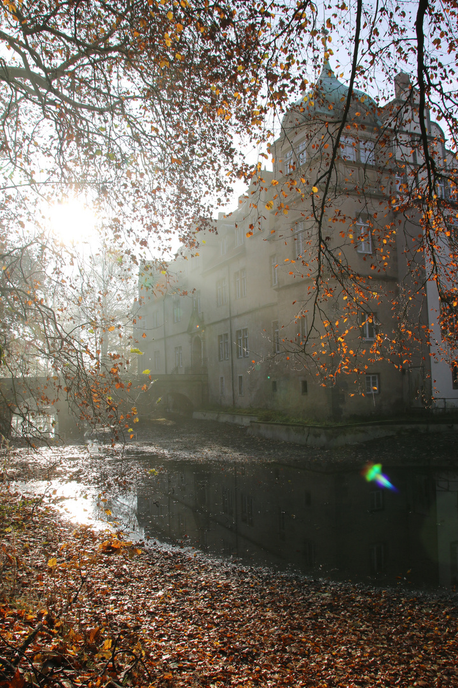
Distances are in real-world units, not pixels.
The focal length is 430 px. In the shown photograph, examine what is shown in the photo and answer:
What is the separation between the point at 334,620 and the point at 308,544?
2.69m

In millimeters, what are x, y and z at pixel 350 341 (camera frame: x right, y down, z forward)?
(4967, -91, 17781)

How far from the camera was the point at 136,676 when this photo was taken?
3.13 meters

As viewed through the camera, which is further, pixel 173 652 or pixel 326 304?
pixel 326 304

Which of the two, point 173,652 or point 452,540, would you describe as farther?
point 452,540

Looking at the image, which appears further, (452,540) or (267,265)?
(267,265)

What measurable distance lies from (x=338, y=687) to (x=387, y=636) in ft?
3.69

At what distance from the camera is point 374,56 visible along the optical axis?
497cm

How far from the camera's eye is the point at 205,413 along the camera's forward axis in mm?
29156

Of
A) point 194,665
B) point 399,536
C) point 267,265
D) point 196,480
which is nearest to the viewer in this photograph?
point 194,665

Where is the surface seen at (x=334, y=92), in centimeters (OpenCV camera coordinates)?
(476, -1134, 1961)

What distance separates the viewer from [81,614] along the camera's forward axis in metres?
4.22

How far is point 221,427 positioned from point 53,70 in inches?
795

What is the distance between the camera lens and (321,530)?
25.7ft

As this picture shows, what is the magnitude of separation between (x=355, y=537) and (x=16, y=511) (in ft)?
20.0

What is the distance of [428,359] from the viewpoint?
19.3 meters

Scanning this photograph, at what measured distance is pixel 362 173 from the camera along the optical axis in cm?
1942

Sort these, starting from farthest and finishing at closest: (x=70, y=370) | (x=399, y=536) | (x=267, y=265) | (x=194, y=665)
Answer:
(x=267, y=265) > (x=399, y=536) > (x=70, y=370) > (x=194, y=665)

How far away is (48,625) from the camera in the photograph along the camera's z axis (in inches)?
146

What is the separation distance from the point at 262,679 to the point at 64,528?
510 centimetres

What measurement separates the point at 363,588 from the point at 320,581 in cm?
54

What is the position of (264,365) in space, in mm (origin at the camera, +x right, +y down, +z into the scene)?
(1952, 1213, 23984)

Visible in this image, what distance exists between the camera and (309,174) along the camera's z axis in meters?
18.7
